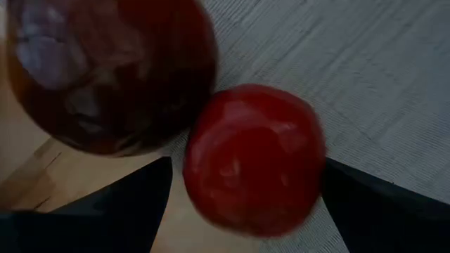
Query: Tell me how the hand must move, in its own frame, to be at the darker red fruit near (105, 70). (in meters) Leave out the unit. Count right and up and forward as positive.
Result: (-0.048, 0.048, -0.023)
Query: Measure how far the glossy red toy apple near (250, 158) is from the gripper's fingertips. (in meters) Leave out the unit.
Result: 0.026
